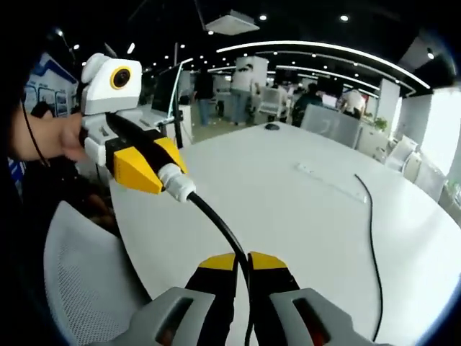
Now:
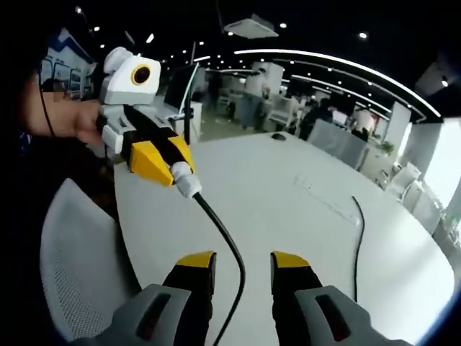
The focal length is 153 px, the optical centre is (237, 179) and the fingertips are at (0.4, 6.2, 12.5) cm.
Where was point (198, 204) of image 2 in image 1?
[194, 204]
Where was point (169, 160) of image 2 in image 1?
[156, 164]
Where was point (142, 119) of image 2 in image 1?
[126, 124]
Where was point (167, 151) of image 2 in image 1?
[153, 154]
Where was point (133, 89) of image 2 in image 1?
[114, 94]
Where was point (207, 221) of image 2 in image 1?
[206, 220]
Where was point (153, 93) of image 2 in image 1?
[135, 96]
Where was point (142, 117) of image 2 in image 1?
[126, 122]
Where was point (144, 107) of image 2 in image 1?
[127, 112]
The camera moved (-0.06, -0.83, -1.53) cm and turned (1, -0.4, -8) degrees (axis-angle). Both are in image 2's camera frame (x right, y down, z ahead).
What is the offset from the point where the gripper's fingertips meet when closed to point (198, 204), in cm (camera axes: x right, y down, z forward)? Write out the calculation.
Match in image 1: (194, 204)
Lens distortion: small
Without the rotation = (194, 204) rotated by (-1, 0.4, 8) degrees = (192, 201)
Disparity in x = 192 - 198 = -6 px, too small to triangulate
Depth ≈ 11.3 cm
Right of the camera = (x - centre x) × depth / focal length = (198 - 237) × 11.3 / 153 = -2.9 cm
Down from the camera = (y - centre y) × depth / focal length = (204 - 179) × 11.3 / 153 = 1.8 cm
Offset = (right, down, depth) - fingertips = (-2.9, 1.8, 11.3) - (0.4, 6.2, 12.5) = (-3.3, -4.4, -1.2) cm
Between the fingers? no
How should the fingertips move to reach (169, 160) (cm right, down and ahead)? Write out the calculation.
Match in image 1: (156, 164)
Lens distortion: too large to triangulate
Depth ≈ 14.5 cm
Right of the camera ≈ -7.0 cm
Down from the camera ≈ -1.9 cm
Offset = (right, down, depth) - fingertips = (-7.0, -1.9, 14.5) - (0.4, 6.2, 12.5) = (-7.4, -8.1, 2.0) cm
Between the fingers? no
